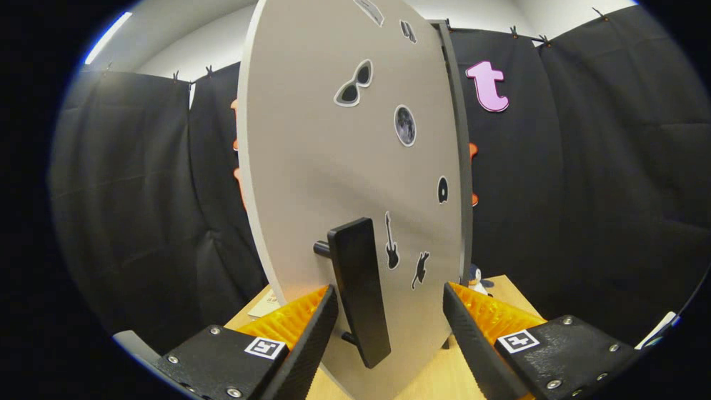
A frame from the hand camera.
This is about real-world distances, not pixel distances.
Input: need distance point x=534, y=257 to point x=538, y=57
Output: Taking depth into account, point x=534, y=257 and point x=538, y=57 are 1.070 m apart.
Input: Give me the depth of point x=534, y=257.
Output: The camera sees point x=534, y=257 at a depth of 0.776 m.
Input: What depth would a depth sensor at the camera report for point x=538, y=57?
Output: The camera is separated from point x=538, y=57 by 0.616 m.
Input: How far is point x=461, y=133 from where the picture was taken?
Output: From the viewpoint of this photo, point x=461, y=133 is 0.350 m away.
